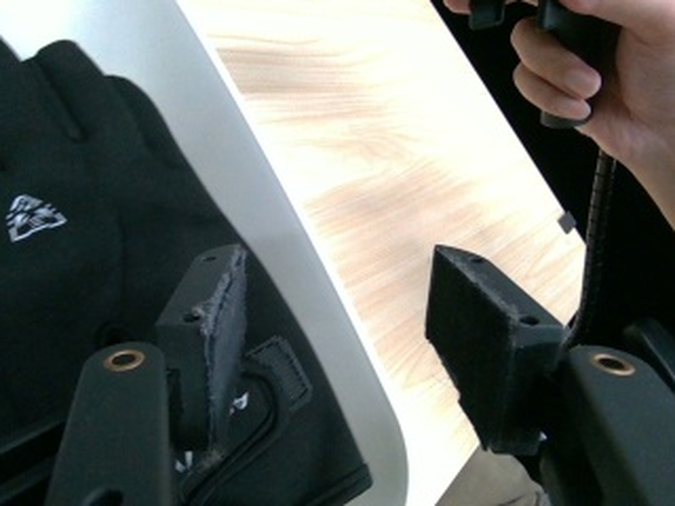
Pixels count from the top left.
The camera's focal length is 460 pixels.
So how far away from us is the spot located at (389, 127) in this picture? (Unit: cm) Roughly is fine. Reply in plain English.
45 cm, roughly.

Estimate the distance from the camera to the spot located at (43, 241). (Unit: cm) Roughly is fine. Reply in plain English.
Estimated at 12 cm.

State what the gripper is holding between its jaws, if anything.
Nothing

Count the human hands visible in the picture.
There is one human hand visible.

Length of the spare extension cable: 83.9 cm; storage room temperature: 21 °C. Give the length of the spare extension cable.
83.9 cm

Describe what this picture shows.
Two dark gripper jaws are open above a light wood-grain surface and a pale, round-cornered surface with black fabric items on it, while a person's hand grips a black handle at the upper right.

